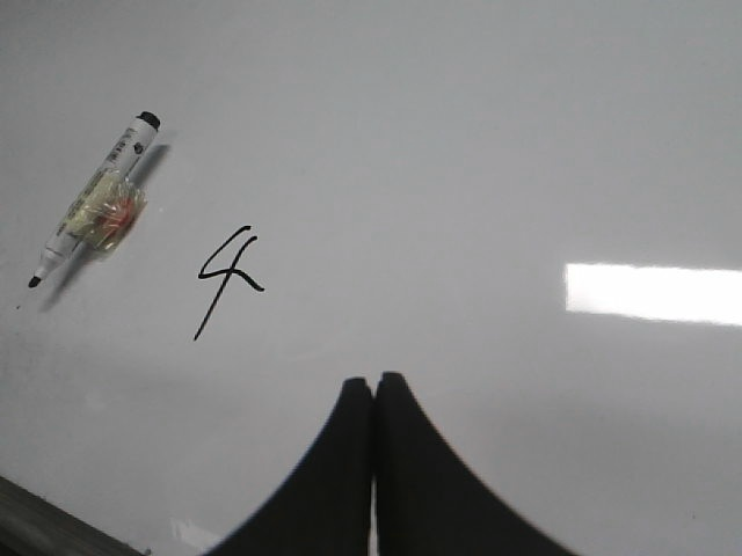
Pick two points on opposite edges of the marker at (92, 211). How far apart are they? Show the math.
Physical span ≈ 12.1 cm
Endpoints: (49, 272), (159, 120)
Apparent span = sqrt((159 - 49)^2 + (272 - 120)^2) = 188 px
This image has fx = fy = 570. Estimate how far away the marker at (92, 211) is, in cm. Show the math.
Depth = focal length * physical span / apparent span = 570 * 12.1 / 188 = 36.7 cm
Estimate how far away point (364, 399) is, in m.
0.103
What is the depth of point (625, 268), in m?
0.228
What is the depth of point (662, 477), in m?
0.190
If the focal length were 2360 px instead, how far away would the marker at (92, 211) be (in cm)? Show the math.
Depth = focal length * physical span / apparent span = 2360 * 12.1 / 188 = 151.9 cm
